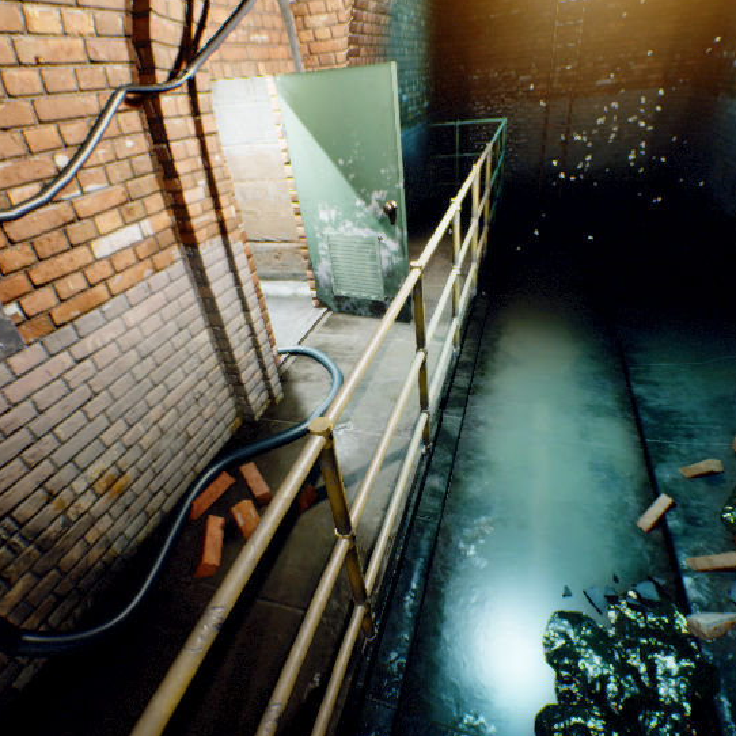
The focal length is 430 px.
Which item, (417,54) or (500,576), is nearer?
(500,576)

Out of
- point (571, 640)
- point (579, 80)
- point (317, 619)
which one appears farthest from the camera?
point (579, 80)

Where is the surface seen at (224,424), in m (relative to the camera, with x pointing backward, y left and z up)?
(-3.13, 1.01, -0.40)

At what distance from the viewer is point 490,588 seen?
3.03m

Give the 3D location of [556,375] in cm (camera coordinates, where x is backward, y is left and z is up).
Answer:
(-494, -219, -9)

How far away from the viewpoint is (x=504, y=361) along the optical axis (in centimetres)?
529

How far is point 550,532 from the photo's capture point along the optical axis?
10.9 feet

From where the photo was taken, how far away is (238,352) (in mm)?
3024

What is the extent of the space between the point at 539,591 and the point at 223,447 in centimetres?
244

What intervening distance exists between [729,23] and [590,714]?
30.4ft

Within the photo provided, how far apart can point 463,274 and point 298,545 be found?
378 centimetres

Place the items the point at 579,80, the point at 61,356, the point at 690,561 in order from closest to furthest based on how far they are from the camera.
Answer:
1. the point at 61,356
2. the point at 690,561
3. the point at 579,80

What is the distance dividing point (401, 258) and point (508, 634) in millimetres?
3028

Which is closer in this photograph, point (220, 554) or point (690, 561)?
point (220, 554)

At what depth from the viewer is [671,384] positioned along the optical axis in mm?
4349

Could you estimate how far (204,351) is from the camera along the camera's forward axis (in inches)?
113

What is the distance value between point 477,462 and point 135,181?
3.35 m

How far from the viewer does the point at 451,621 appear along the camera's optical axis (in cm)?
288

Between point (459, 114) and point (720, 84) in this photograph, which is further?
point (459, 114)

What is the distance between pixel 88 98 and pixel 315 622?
7.42 feet

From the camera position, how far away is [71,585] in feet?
7.00

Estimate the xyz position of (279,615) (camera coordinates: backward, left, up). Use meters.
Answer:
(-2.08, 0.42, -1.19)

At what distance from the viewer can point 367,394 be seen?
344 centimetres
